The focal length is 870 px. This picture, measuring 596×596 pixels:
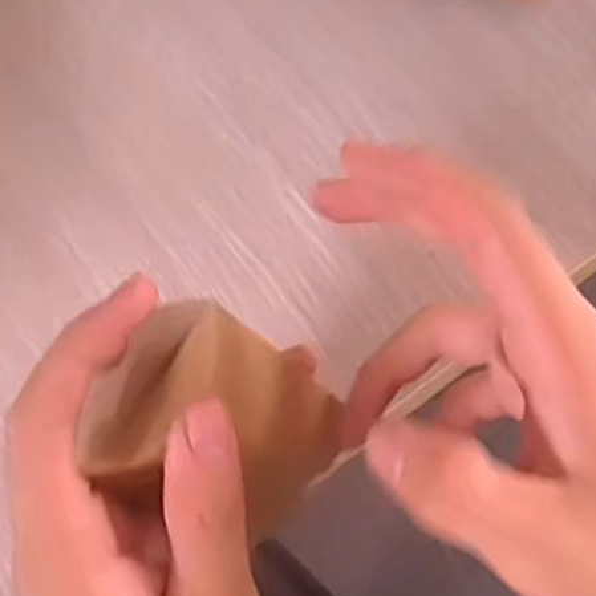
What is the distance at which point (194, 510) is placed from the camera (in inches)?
8.64

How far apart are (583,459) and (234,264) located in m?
0.17

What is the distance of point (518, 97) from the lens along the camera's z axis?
0.35m

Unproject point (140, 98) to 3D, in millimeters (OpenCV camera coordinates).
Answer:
(-64, -83, 375)

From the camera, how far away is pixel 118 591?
218mm

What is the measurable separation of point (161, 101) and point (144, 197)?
0.143ft

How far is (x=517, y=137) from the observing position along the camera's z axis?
34.4 cm

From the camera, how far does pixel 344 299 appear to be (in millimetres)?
332

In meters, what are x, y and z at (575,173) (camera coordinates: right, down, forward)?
(0.111, -0.050, 0.335)

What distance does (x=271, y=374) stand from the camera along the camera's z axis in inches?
9.87

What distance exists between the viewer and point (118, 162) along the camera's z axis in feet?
1.20

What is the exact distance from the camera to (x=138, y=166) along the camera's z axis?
365 millimetres

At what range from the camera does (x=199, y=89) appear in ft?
1.22

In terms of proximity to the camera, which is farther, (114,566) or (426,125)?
(426,125)

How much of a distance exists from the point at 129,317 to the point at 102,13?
0.21 meters

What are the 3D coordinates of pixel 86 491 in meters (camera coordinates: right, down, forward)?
(-0.051, 0.048, 0.225)

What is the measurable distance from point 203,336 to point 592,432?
4.06 inches

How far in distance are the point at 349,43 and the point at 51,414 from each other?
0.716ft

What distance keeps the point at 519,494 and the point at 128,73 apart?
0.26 meters

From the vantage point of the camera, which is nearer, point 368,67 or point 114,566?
point 114,566
